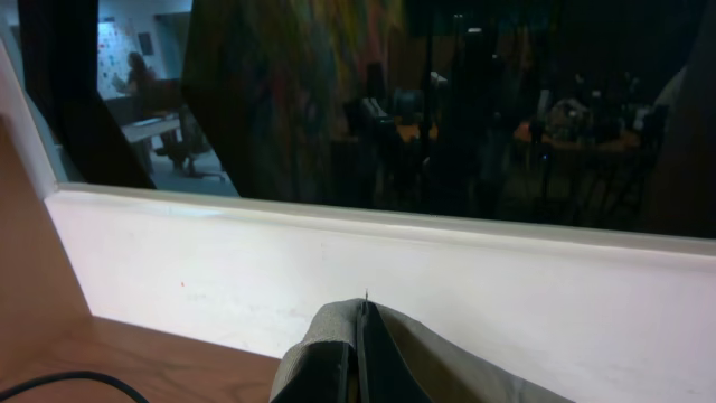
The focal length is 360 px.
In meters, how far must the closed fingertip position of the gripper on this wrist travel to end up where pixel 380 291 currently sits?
0.604

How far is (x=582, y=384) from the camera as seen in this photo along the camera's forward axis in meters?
0.634

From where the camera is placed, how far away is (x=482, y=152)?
56.9cm

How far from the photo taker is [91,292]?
37.95 inches

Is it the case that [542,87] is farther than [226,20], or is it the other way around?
[226,20]

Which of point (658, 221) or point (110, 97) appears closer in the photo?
point (658, 221)

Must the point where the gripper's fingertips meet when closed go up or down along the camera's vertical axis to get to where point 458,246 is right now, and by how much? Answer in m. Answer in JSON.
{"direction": "down", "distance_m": 0.043}

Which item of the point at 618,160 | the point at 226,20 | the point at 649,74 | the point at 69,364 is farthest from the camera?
the point at 69,364

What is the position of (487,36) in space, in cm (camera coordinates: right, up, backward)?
(18.6, 22.8, -50.5)

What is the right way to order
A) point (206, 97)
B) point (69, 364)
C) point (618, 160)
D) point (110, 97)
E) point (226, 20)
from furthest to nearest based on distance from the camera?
point (69, 364) > point (110, 97) > point (206, 97) > point (226, 20) > point (618, 160)

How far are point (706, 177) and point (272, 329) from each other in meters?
0.805

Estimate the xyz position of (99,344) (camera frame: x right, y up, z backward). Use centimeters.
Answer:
(-64.5, -36.6, -90.8)

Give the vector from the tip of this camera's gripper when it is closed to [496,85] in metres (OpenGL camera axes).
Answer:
(0.206, 0.200, -0.431)

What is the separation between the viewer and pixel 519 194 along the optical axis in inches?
22.68

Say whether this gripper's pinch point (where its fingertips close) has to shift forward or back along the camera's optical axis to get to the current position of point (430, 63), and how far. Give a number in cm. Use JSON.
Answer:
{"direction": "forward", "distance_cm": 44.6}

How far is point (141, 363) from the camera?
2.771ft

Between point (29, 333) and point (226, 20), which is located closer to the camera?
point (226, 20)

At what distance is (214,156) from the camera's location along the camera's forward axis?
2.383 feet

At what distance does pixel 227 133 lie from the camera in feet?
2.283

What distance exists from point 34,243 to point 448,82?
3.256ft

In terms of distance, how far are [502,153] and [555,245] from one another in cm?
16.2

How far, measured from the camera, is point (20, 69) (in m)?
0.786

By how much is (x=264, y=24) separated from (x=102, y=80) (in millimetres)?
399

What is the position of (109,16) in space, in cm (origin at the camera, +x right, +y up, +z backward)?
(-46.0, 34.3, -67.3)

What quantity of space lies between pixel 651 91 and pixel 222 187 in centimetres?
73.1

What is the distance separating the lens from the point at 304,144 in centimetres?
65.7

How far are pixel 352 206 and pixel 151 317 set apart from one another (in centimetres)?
64.6
